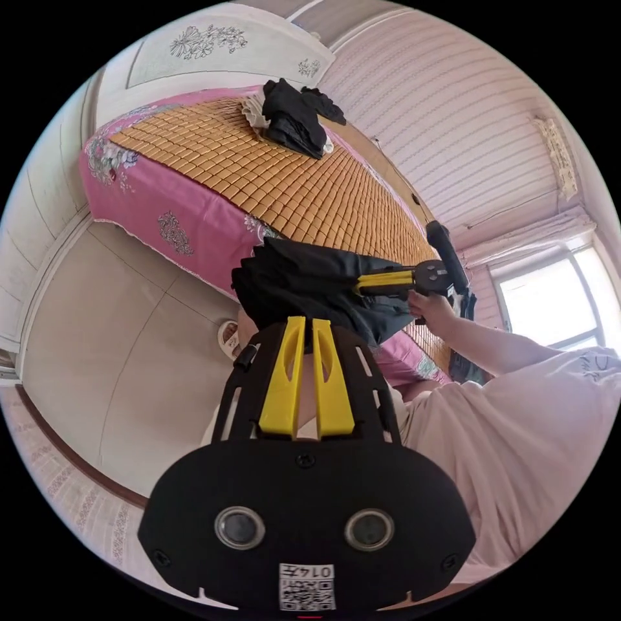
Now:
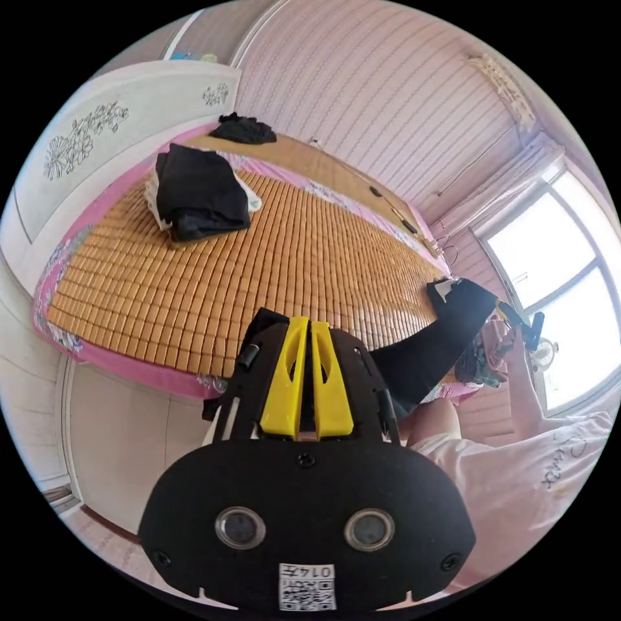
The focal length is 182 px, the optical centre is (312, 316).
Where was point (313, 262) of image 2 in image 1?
[360, 206]
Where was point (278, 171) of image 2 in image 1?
[344, 143]
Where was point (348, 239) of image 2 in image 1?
[388, 212]
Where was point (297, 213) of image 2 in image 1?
[355, 174]
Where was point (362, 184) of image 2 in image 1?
[406, 188]
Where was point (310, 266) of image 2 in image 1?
[358, 207]
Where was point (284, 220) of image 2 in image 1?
[345, 171]
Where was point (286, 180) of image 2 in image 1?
[349, 151]
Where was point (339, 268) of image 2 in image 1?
[379, 223]
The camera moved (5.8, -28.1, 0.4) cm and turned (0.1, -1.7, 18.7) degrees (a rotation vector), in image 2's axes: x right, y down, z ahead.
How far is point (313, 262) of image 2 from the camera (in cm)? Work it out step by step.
Same point in image 1: (360, 206)
Lens distortion: too large to triangulate
Estimated depth ≈ 61.7 cm
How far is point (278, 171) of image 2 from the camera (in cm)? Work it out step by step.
Same point in image 1: (344, 143)
Lens distortion: too large to triangulate
Estimated depth ≈ 80.7 cm
